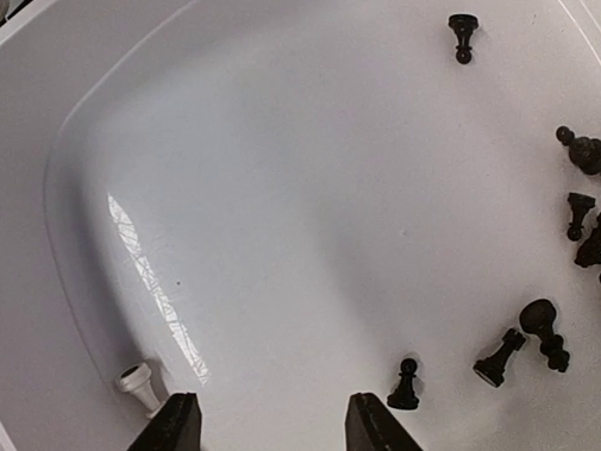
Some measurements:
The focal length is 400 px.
### Relative to the gripper, is the white tray at [225, 166] on the left?
Options: No | Yes
Yes

### Looking down the gripper's axis, how far ahead of the tips is the white tray at [225, 166]?
Options: 5.5 centimetres | 24.2 centimetres | 11.6 centimetres
11.6 centimetres

